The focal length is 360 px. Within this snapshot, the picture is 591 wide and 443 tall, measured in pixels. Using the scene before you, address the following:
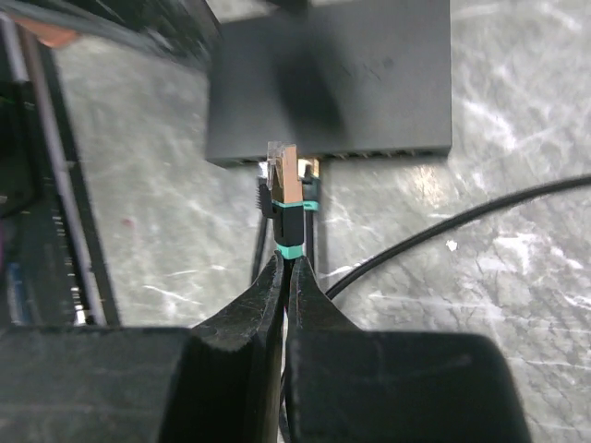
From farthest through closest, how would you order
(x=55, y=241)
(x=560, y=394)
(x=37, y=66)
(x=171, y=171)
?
(x=37, y=66), (x=55, y=241), (x=171, y=171), (x=560, y=394)

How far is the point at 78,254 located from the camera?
0.308 metres

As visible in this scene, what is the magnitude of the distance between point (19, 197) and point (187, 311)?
0.192 metres

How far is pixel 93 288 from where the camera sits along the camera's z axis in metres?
0.301

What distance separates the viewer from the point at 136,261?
0.953 ft

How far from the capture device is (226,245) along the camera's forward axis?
26.8 centimetres

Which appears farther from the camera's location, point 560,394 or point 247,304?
point 560,394

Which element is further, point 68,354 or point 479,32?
point 479,32

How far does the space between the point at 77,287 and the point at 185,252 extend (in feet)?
0.361

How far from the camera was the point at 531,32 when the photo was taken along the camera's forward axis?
219 millimetres

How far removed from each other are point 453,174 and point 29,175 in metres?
0.350

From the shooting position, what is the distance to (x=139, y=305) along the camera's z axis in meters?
0.286

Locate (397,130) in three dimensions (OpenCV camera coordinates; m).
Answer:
(0.056, -0.052, 0.213)

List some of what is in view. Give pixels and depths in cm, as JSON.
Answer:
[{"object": "plug", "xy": [288, 197], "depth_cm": 13.2}, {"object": "switch", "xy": [332, 83], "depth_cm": 22.7}]

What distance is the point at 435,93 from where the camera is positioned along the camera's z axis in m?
0.209

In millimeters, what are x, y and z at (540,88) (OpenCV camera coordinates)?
(143, -79, 215)

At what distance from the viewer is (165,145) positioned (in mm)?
290

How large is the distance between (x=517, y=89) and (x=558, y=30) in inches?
1.57
